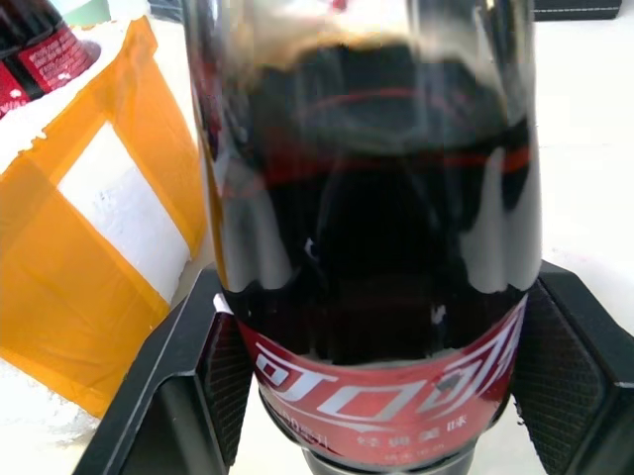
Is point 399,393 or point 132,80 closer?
point 399,393

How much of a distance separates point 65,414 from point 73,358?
0.022m

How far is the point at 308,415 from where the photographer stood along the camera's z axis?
0.199ft

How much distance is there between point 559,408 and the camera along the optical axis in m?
0.061

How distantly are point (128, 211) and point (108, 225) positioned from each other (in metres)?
0.014

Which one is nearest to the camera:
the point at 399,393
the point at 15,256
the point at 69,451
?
the point at 399,393

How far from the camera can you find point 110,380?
0.149 meters

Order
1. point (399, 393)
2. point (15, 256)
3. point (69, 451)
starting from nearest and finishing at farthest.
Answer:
point (399, 393), point (15, 256), point (69, 451)

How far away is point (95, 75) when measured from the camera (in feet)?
0.488

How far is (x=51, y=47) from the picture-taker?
5.91 inches

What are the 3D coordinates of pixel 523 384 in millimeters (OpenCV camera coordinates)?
(38, 26, 69)

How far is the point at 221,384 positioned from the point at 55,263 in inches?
3.84

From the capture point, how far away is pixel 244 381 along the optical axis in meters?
0.070

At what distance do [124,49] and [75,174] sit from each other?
65 millimetres

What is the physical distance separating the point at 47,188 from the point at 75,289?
3.6 cm

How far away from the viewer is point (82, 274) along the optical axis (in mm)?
139

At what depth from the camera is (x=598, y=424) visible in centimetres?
5.5

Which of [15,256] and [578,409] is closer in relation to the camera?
[578,409]

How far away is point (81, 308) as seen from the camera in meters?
0.138

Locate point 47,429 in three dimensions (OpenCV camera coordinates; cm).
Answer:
(-9.8, 7.1, 14.3)

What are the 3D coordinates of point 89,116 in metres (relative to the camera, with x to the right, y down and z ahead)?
(-0.083, -0.046, 0.145)

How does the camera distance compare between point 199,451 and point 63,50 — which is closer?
point 199,451

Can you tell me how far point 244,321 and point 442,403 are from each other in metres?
0.032
